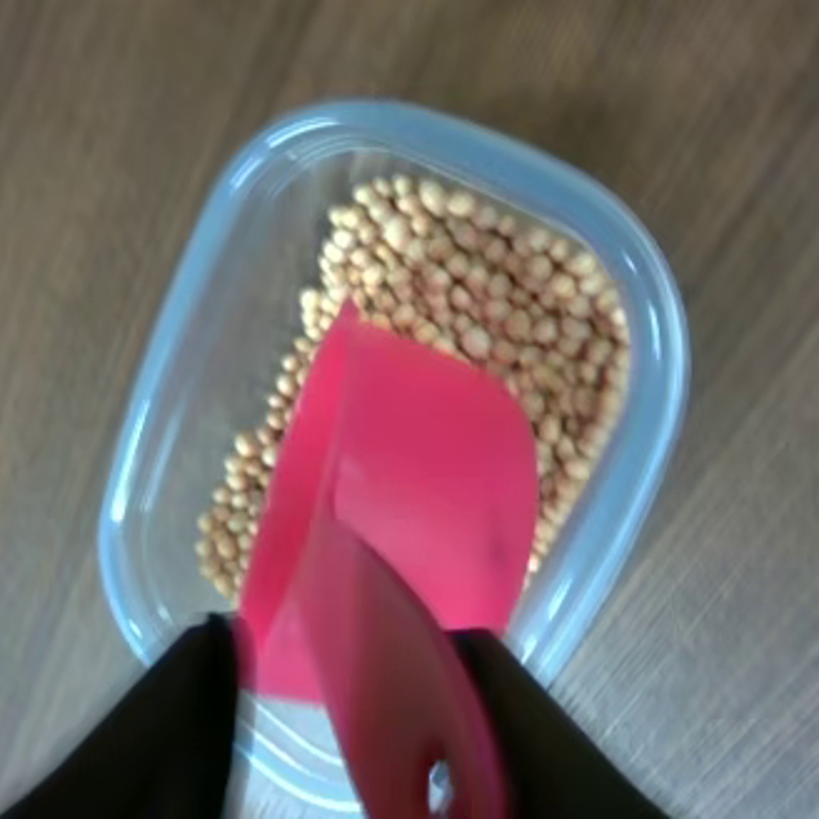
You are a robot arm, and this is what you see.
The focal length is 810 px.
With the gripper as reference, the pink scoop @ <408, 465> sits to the right.
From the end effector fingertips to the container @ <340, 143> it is twelve centimetres.
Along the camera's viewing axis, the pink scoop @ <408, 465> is fourteen centimetres out.
